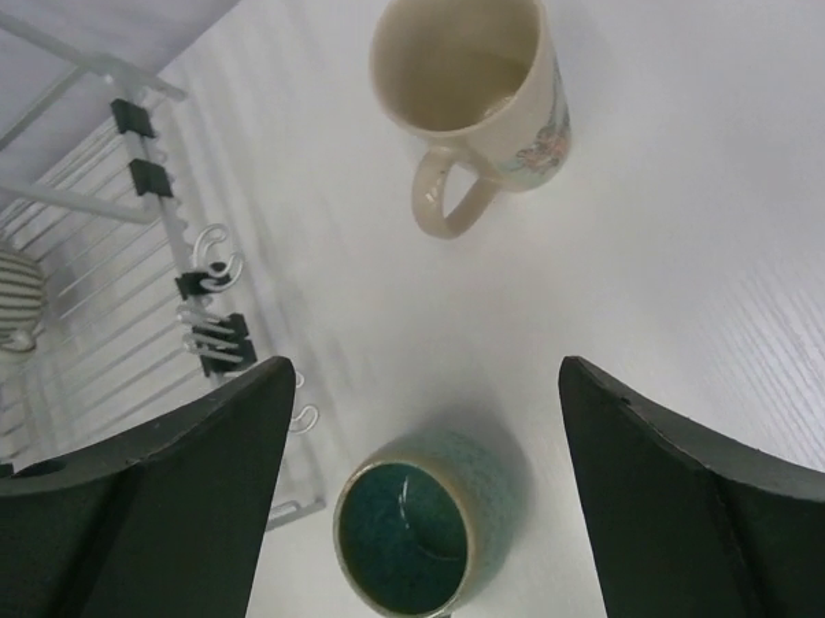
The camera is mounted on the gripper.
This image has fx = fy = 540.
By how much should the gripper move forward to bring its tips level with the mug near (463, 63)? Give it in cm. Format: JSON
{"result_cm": 23.8}
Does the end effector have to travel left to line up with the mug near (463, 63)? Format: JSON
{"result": false}
